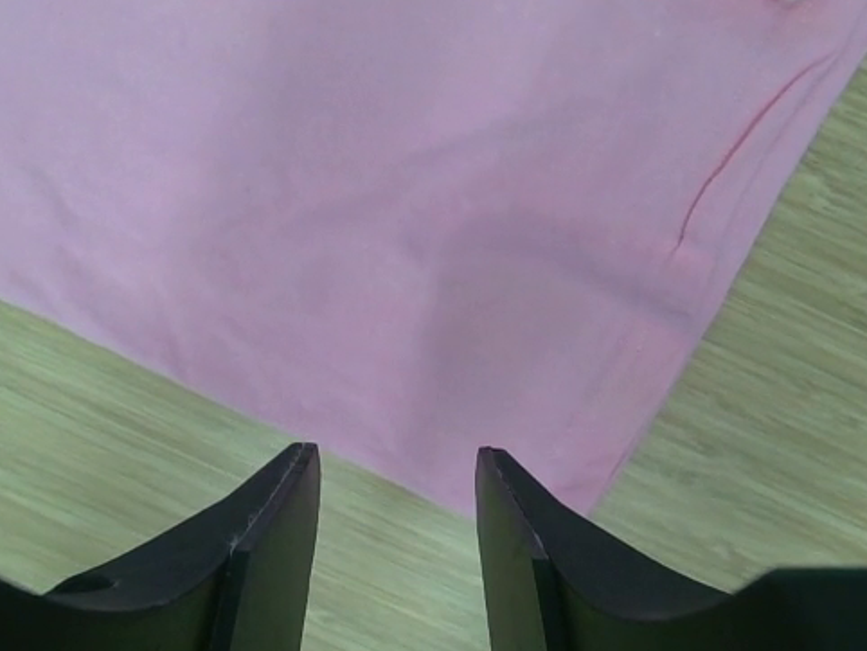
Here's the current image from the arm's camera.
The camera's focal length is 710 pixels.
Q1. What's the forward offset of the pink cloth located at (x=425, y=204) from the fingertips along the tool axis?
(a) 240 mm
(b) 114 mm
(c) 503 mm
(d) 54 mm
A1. (b) 114 mm

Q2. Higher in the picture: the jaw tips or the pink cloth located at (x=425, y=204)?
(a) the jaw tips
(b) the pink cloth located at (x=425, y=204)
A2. (b) the pink cloth located at (x=425, y=204)

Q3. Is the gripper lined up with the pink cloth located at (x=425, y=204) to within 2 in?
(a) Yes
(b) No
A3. (a) Yes

